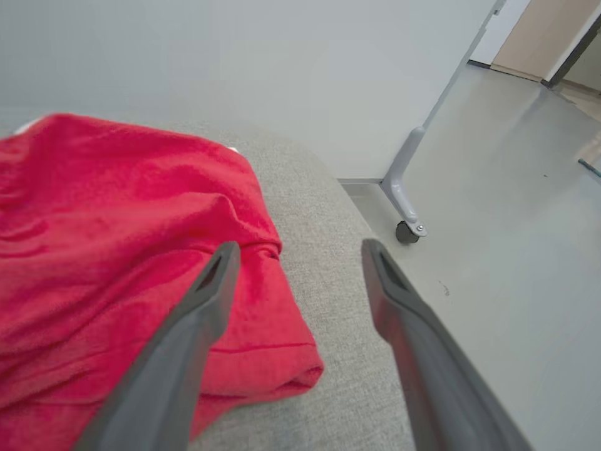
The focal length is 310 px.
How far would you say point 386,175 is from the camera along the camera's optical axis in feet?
2.823

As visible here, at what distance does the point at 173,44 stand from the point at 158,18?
0.125 ft

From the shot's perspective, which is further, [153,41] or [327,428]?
[153,41]

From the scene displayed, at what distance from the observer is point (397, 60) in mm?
610

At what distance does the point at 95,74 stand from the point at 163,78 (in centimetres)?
9.7

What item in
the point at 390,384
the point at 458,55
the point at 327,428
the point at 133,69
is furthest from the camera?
the point at 458,55

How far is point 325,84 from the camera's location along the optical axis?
596mm

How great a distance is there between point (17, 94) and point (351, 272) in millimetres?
548

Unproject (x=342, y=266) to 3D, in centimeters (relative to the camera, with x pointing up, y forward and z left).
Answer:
(-2.7, 20.6, -2.8)

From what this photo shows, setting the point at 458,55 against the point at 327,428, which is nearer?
the point at 327,428

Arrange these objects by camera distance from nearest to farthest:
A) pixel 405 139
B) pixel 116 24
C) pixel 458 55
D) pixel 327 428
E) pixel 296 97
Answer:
pixel 327 428 < pixel 116 24 < pixel 296 97 < pixel 458 55 < pixel 405 139

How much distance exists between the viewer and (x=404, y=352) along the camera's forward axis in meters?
0.074

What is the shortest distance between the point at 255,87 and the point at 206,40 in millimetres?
112

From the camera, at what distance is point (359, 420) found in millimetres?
138

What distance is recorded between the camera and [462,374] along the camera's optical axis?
0.205 ft

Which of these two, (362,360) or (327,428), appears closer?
(327,428)

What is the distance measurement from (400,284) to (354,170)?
2.445 feet

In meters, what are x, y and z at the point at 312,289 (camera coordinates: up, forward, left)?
(-0.038, 0.182, -0.007)

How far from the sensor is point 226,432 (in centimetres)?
12.1

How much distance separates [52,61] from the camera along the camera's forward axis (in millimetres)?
413

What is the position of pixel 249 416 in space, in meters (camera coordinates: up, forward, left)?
(-0.079, 0.127, 0.021)

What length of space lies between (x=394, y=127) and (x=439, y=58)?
0.537ft

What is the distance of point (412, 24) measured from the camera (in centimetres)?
56.5
